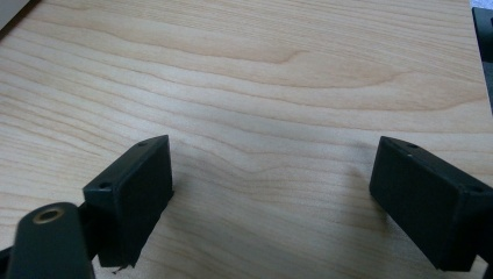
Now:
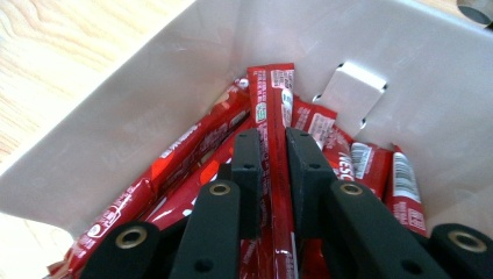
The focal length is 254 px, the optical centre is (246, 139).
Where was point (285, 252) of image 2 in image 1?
out of view
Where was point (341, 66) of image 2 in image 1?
out of view
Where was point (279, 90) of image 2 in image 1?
out of view
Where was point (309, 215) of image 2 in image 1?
moved
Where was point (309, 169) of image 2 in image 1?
on the gripper
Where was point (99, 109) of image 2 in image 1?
out of view
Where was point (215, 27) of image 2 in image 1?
out of view
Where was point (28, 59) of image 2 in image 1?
out of view
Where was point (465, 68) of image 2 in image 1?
out of view
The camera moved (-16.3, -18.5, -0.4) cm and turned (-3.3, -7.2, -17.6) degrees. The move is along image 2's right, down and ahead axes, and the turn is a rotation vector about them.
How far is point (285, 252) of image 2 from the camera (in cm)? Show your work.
Same point in image 1: out of view, so can't triangulate
Estimated depth ~ 7.7 cm
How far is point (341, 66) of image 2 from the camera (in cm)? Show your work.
Same point in image 1: out of view, so can't triangulate
Estimated depth ~ 12.8 cm
